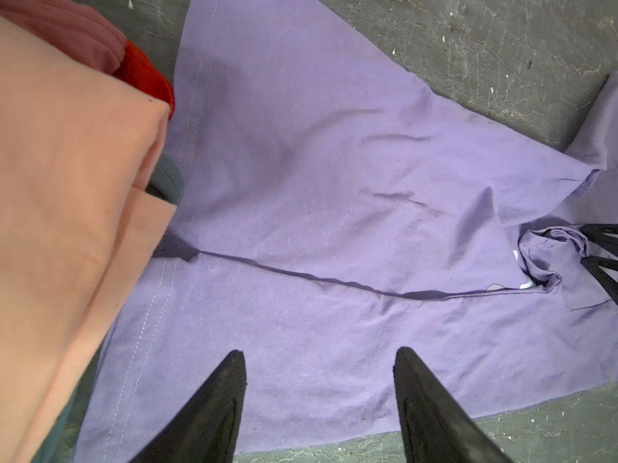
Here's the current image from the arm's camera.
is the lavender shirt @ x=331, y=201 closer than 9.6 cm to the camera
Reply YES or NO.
NO.
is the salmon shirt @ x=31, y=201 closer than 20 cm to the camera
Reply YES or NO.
YES.
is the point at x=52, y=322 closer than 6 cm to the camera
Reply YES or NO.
NO.
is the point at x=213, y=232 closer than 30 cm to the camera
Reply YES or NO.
YES.
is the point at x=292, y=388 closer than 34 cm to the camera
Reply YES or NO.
YES.
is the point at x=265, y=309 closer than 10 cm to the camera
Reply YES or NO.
NO.
